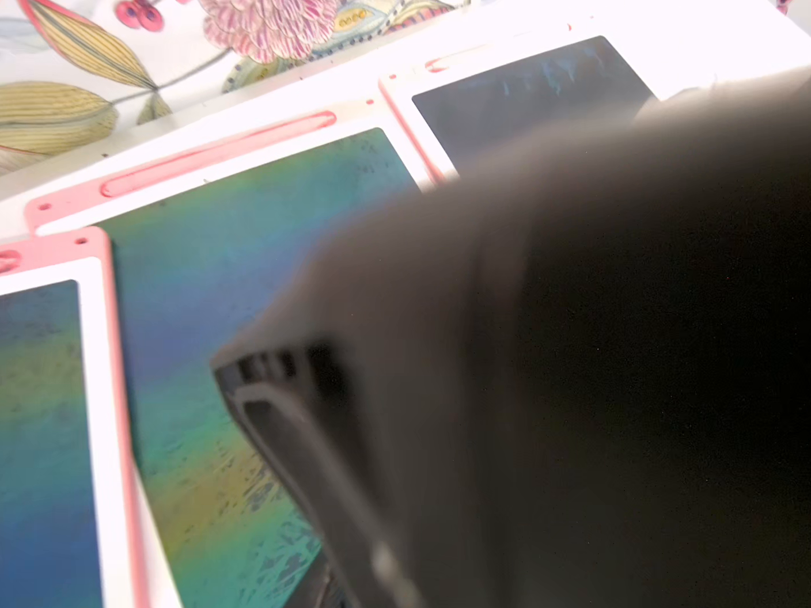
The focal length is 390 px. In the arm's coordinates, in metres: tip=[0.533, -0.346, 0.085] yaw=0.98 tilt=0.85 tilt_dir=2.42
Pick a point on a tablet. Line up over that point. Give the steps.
Tablet: at (15, 575)
Where the gripper would land: (413, 523)
Error right in the image ≈ -0.139 m
Error up in the image ≈ -0.014 m
Image right, in the arm's axes = (cos(yaw), sin(yaw)) = (cos(0.98), sin(0.98)) = (0.557, 0.830)
Image up, in the arm's axes = (-sin(yaw), cos(yaw)) = (-0.830, 0.557)
Move = error right * image right + error up * image up = -0.139 * (0.557, 0.830) + (-0.014) * (-0.830, 0.557) = (-0.066, -0.123) m
Goal = tip + move = (0.533, -0.346) + (-0.066, -0.123) = (0.467, -0.469) m
Length of the move = sqrt((-0.066)^2 + (-0.123)^2) = 0.140 m
Lined up to begin with (within 0.02 m)? 0.140 >= 0.02, so no
